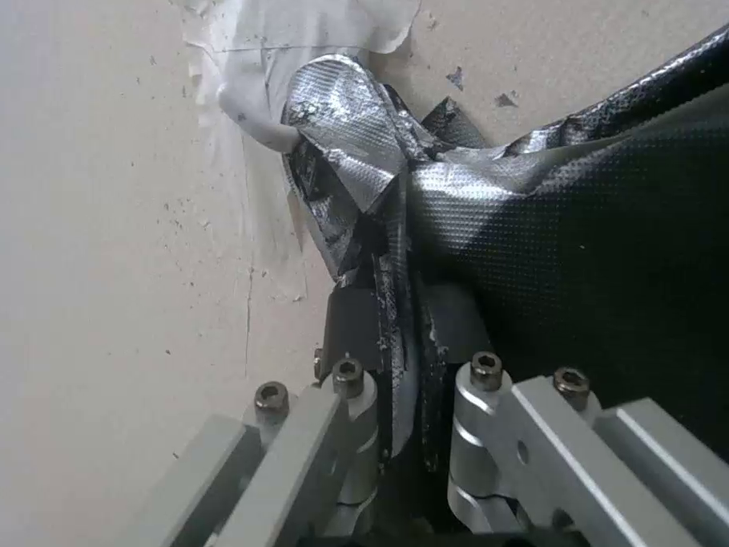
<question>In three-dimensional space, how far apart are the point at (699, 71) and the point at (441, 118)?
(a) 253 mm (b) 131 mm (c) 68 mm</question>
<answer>(c) 68 mm</answer>
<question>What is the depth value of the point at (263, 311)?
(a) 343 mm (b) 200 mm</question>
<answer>(b) 200 mm</answer>
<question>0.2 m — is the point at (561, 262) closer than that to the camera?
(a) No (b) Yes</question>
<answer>(b) Yes</answer>
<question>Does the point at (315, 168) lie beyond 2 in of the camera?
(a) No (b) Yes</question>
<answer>(b) Yes</answer>
